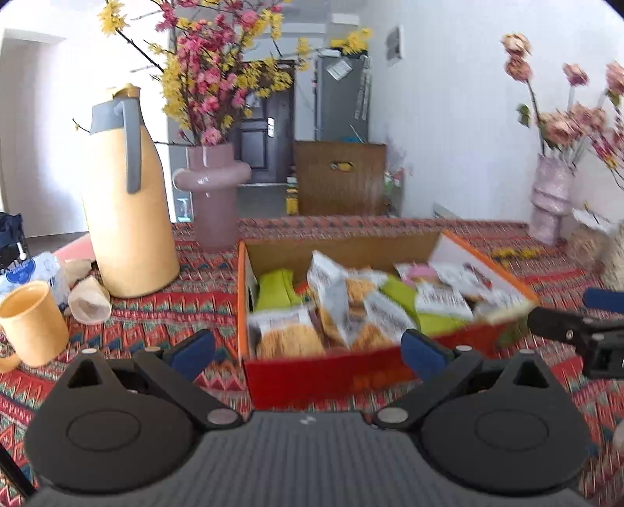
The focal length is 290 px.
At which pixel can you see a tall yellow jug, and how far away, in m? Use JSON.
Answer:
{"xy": [124, 195], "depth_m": 0.325}

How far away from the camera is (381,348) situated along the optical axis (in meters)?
0.213

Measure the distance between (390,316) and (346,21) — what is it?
399.3 centimetres

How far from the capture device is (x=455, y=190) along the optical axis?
4.457 ft

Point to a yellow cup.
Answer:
(29, 321)

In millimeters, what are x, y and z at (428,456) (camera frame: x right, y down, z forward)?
(24, 39, 44)

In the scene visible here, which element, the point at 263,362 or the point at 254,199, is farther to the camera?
the point at 254,199

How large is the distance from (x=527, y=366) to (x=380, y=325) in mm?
196

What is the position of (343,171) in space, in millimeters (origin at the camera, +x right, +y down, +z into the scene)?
(150, -383, 1213)

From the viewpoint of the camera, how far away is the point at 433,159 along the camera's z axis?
5.167 feet

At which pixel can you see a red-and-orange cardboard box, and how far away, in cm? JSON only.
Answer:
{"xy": [319, 376], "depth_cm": 21.8}

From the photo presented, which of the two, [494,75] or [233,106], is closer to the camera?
[233,106]

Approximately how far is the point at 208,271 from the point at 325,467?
0.453 metres

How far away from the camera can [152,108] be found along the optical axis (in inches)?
85.44

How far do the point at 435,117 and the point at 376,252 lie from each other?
1479 millimetres

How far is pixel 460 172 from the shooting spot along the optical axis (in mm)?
1296

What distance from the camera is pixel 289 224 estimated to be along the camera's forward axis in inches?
26.61

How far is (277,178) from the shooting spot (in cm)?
470.5

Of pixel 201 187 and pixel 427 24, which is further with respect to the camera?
pixel 427 24

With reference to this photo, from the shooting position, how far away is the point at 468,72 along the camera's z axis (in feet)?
3.401
